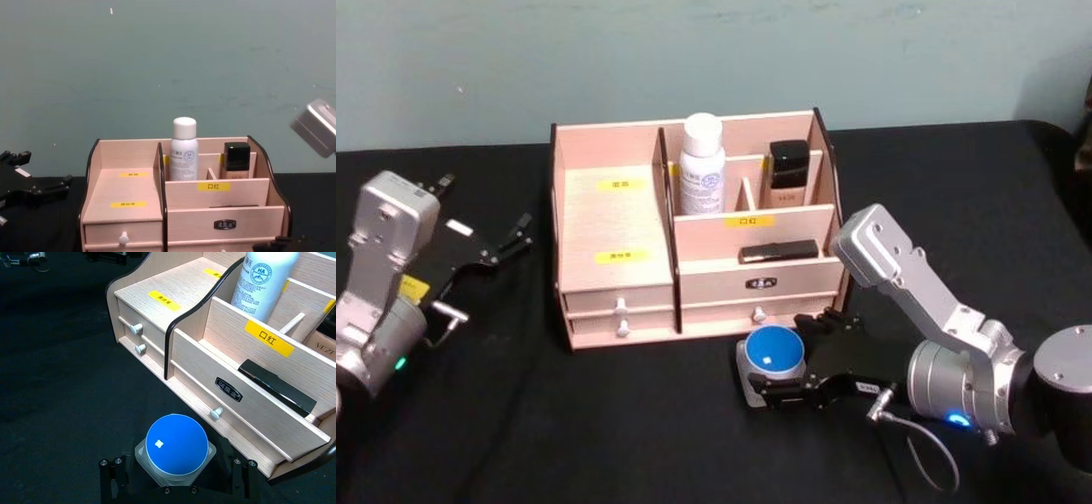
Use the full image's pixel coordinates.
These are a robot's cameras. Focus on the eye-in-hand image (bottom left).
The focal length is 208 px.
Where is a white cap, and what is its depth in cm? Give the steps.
Location: (265, 279)
Opposite edges: (242, 268), (283, 288)
Apparent size = √((283 - 242)² + (288 - 268)²) = 46 px
Real size ≈ 4.4 cm
Distance from the camera = focal length × real size / apparent size = 208 × 4.4 / 46 = 19.9 cm
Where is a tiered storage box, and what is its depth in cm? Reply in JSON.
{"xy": [173, 341], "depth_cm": 22.2}
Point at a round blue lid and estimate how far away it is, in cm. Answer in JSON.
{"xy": [176, 445], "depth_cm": 17.8}
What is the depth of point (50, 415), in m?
0.248
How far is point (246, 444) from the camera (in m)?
0.225
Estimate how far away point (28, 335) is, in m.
0.330
